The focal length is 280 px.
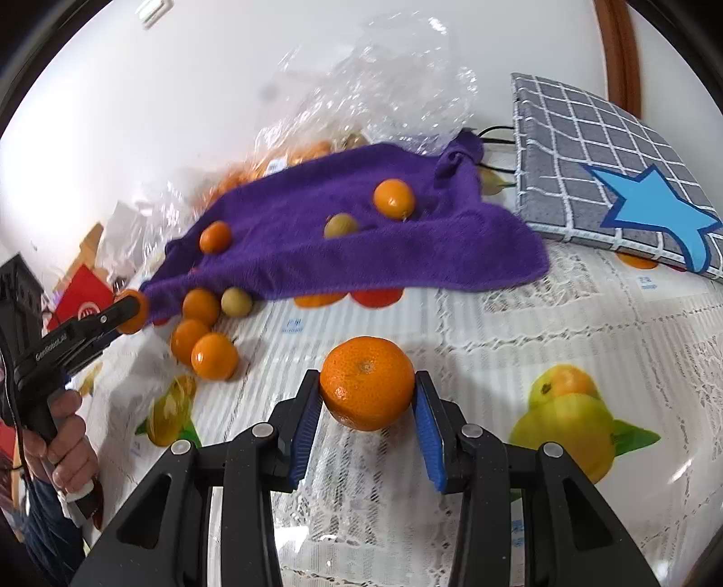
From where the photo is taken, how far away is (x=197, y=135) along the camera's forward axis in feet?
1.445

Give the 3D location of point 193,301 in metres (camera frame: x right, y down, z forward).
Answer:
(-0.142, -0.004, 0.196)

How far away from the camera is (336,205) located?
0.890 feet

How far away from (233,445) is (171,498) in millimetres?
26

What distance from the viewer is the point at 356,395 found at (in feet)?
0.317

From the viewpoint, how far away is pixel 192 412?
0.156 metres

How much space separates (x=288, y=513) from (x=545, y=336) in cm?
15.5

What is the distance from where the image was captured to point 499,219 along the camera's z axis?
138mm

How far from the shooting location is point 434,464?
7.0 centimetres

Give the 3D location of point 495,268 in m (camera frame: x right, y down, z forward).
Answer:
(0.072, -0.022, 0.145)

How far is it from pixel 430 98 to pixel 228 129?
421mm

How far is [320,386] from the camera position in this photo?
106 millimetres

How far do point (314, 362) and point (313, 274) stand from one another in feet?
0.198

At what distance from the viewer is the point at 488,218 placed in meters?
0.138

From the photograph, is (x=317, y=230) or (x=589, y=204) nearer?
(x=589, y=204)

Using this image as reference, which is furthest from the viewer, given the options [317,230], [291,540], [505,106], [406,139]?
[505,106]

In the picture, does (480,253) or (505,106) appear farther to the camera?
(505,106)
